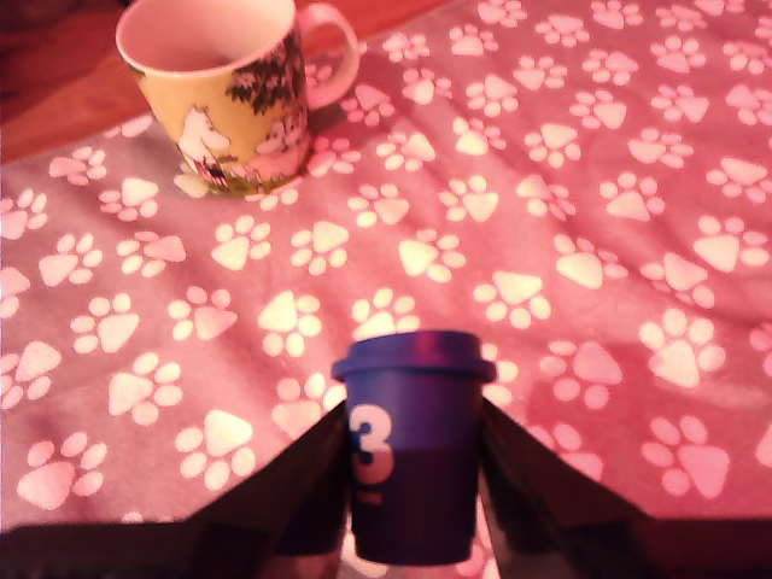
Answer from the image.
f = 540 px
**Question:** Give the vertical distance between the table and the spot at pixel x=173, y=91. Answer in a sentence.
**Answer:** Its height is 69 mm.

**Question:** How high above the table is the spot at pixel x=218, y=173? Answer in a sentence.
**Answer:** Its height is 17 mm.

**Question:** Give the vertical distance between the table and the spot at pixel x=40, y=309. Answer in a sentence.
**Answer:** Its height is 0 mm.

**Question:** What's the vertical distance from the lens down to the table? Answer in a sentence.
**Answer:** The camera is at 219 mm.

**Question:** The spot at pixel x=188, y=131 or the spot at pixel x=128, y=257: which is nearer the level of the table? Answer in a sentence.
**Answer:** The spot at pixel x=128, y=257 is lower.

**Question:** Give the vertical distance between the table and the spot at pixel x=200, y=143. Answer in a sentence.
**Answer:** It's 39 mm up.

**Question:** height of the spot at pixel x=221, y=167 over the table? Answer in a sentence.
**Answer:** It's 23 mm up.

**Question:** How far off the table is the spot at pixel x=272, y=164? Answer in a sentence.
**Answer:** It's 17 mm up.

